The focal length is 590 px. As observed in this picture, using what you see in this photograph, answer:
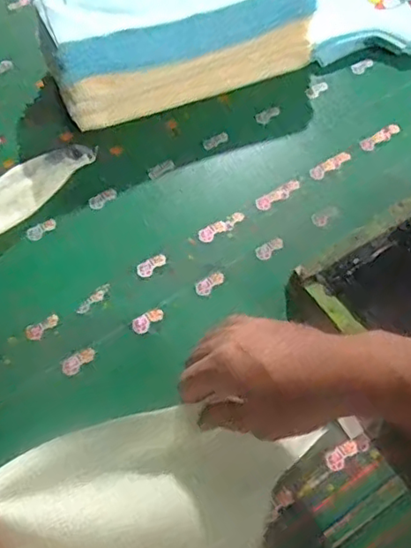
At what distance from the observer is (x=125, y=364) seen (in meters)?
0.559

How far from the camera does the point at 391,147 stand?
0.696 meters

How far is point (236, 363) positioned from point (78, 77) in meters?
0.391

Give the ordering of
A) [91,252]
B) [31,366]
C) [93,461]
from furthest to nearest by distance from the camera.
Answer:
[91,252], [31,366], [93,461]

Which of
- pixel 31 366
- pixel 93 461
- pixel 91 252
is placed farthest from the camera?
pixel 91 252

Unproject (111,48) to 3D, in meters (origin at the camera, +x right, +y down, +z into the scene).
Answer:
(-0.102, -0.244, 0.627)

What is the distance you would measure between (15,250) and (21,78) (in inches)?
9.98

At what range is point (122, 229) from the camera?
62.7 centimetres

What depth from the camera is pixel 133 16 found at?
0.631 m

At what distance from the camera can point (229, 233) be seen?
2.057 feet

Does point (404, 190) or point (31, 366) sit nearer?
point (31, 366)

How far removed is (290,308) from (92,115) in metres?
0.319

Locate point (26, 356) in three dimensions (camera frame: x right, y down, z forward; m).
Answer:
(-0.170, 0.078, 0.551)

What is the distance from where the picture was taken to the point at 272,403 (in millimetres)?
421

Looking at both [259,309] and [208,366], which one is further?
[259,309]

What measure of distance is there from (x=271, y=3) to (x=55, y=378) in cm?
46.7

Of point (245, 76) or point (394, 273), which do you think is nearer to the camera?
point (394, 273)

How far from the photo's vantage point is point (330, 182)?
66.4 cm

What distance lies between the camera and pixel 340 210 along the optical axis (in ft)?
2.114

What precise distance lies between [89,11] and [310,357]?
1.497ft

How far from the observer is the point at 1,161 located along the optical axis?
665mm

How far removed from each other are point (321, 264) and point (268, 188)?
14.0 centimetres

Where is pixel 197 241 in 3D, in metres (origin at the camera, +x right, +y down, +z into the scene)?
(-0.009, -0.035, 0.620)
